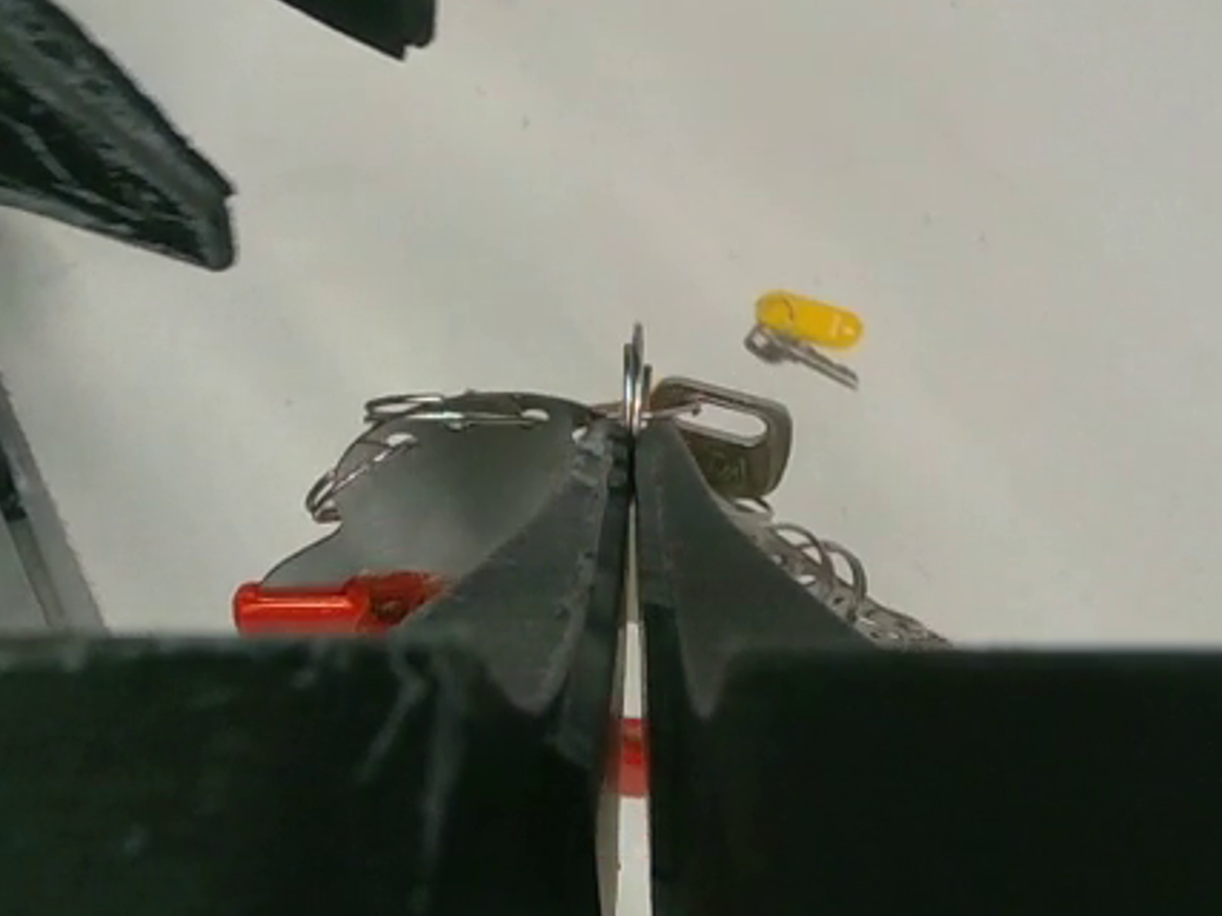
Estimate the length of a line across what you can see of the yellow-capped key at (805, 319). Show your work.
Real size ~ 4.8 cm
Endpoints: (756, 305), (861, 335)
Apparent size = sqrt((861 - 756)**2 + (335 - 305)**2) = 109 px
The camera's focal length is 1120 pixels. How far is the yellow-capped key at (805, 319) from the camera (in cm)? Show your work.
Depth = focal length * real size / apparent size = 1120 * 4.8 / 109 = 49.3 cm
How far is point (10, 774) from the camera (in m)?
0.03
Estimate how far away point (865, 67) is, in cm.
60.4
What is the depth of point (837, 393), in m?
0.48
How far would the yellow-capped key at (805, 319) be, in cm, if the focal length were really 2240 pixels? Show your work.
Depth = focal length * real size / apparent size = 2240 * 4.8 / 109 = 98.6 cm
